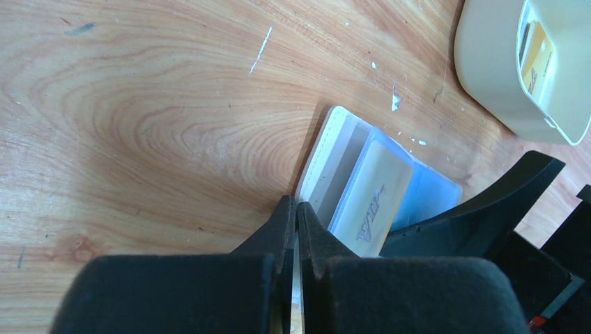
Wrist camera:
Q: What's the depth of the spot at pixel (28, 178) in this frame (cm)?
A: About 9.4cm.
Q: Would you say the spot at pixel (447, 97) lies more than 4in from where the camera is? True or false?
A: true
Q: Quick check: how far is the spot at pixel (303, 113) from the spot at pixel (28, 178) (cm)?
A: That's roughly 10.8cm.
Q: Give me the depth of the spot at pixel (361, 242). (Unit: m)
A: 0.168m from the camera.
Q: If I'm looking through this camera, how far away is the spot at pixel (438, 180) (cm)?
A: The depth is 21.5cm.
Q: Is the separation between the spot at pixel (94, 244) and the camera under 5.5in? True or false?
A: true
